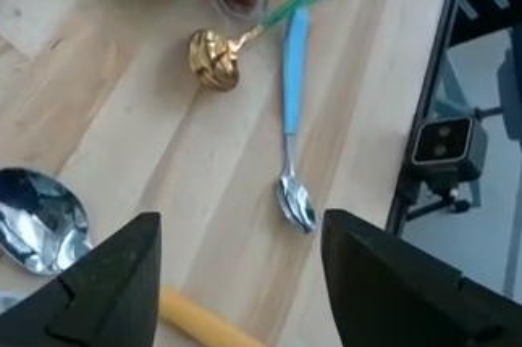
Q: Quick one: left or right to line the gripper up with the metal spoon seen at <294, 200>?
A: right
Q: Looking at this image, if the gripper moves 50 cm forward, will the fingertips travel beyond the metal spoon seen at <294, 200>?
A: yes
